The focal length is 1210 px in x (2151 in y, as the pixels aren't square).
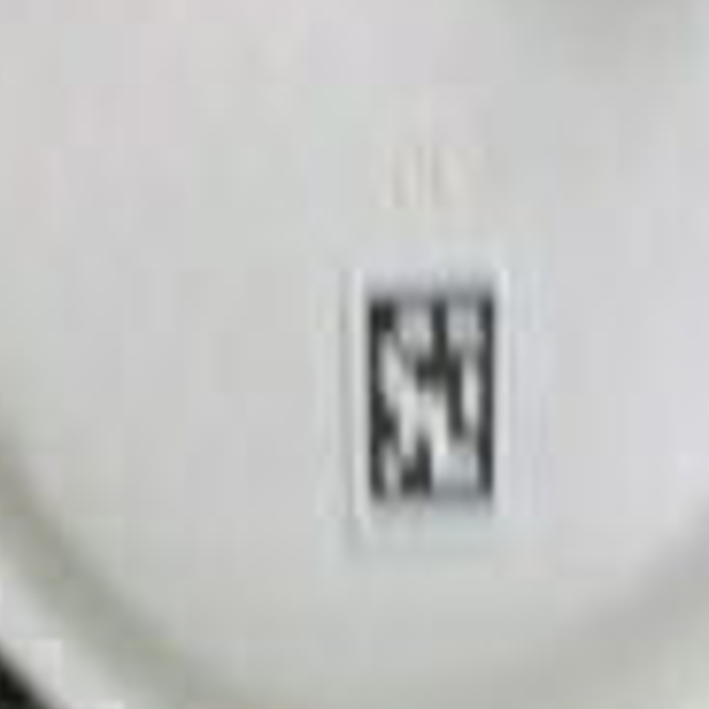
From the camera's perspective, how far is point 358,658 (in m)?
0.193

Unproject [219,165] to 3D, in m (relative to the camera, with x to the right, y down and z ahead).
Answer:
(-0.020, -0.016, 0.180)

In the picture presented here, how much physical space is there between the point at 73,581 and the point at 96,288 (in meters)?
0.027

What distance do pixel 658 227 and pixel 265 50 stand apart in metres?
0.060

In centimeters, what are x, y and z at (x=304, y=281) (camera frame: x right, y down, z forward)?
(-0.8, -0.6, 18.3)

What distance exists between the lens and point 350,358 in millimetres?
186

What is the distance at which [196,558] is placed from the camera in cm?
19.0

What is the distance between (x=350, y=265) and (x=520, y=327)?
0.086ft

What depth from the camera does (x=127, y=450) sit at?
0.187 m

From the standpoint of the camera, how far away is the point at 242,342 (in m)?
0.185

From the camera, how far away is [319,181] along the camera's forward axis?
18.1 cm

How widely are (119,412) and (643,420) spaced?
81 mm

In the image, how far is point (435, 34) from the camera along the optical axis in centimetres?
17.8

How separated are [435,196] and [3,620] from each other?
0.073 m

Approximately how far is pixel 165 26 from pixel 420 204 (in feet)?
0.130

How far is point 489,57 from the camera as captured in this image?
0.179 metres

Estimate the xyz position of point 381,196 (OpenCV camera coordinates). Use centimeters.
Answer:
(0.4, -1.3, 18.2)

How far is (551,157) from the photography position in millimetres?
181
